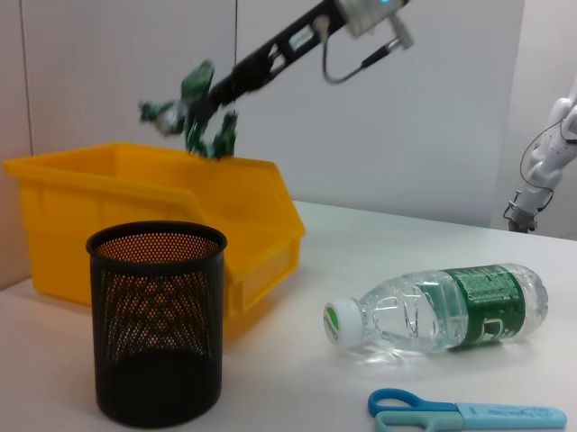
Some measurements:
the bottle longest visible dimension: 17.5 cm.
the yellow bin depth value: 42.5 cm.
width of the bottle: 5.8 cm.
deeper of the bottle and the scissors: The bottle.
